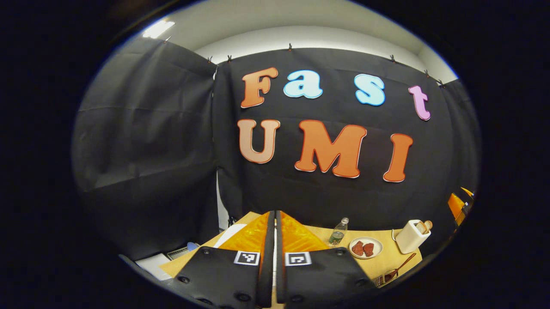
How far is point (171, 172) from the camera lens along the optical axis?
627 millimetres

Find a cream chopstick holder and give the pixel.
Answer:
(411,236)

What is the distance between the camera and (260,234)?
95 mm

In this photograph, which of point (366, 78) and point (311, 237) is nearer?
point (311, 237)

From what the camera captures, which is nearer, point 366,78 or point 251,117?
point 366,78

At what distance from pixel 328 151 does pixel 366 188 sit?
31.6 centimetres

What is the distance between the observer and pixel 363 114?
0.558 m

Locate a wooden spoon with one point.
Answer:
[405,263]

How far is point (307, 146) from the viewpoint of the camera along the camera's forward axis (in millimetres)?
700

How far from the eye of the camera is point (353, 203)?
2.091ft

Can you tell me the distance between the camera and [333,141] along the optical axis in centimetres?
63.9

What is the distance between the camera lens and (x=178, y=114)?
0.645 metres

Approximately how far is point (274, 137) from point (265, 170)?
0.242 meters

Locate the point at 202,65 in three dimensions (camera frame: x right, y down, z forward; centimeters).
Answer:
(-58.6, -82.7, 73.7)

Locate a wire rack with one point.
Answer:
(382, 279)

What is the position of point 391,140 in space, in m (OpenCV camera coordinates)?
(0.594, -0.098, 0.519)

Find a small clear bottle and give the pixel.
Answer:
(338,232)

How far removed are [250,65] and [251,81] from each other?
184 millimetres

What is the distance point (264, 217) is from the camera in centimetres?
12.7

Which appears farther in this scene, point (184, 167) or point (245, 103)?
point (245, 103)

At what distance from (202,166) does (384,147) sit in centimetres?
114.0
